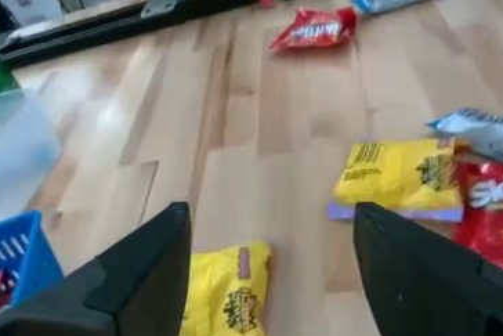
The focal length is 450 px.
The move that takes the tool tip to the yellow candy at (221, 329), in its own frame, is 1.7 cm left, 11.8 cm down and 9.1 cm forward.
Counting only the direction the gripper points, the red candy at (319, 28) is ahead of the jaw tips by 36.4 cm.
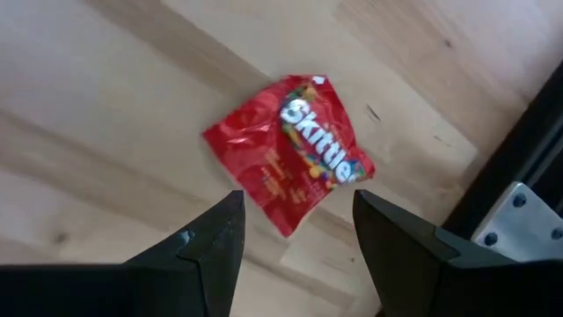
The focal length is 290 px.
The move that takes the tool tip to the red candy pack, in its own frame, is 0.9 cm left, 1.2 cm up and 4.2 cm forward.
